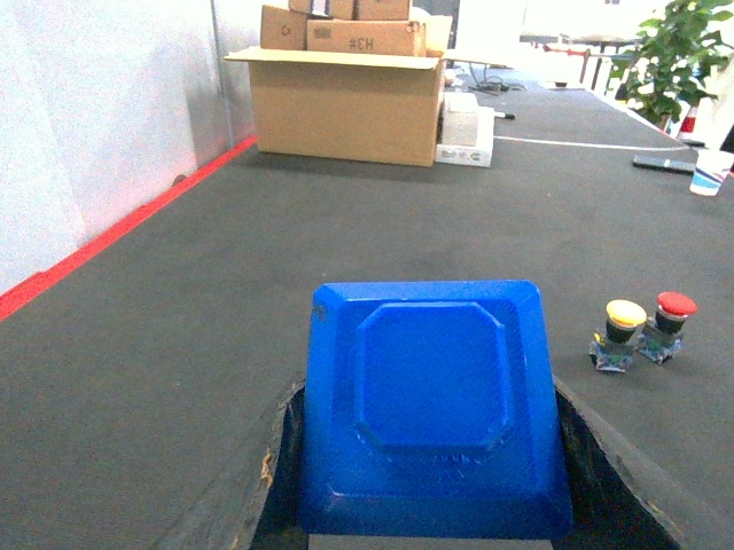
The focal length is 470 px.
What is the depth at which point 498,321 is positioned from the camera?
0.082m

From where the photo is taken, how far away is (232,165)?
3.723 ft

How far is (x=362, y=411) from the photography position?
76mm

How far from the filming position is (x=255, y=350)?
558 mm

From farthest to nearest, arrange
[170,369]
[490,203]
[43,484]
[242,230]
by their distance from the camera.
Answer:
1. [490,203]
2. [242,230]
3. [170,369]
4. [43,484]

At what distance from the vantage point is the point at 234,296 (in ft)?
2.161

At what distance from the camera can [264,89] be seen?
111.6 cm

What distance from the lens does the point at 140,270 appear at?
0.714 meters

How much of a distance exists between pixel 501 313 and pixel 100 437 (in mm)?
483

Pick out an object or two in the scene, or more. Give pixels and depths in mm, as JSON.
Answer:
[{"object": "dark bench", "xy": [172, 343], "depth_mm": 567}]

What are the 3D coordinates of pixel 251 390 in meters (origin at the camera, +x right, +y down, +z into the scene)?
(-0.136, 0.113, 0.502)

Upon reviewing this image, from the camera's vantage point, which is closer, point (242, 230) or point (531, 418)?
point (531, 418)

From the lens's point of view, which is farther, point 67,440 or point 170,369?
point 170,369

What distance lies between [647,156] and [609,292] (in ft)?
2.792

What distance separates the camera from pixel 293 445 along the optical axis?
7.4 centimetres

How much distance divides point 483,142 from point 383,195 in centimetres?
39.2

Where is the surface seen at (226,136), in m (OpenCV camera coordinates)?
(-0.402, -0.398, 1.232)

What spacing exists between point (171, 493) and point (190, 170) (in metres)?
0.861
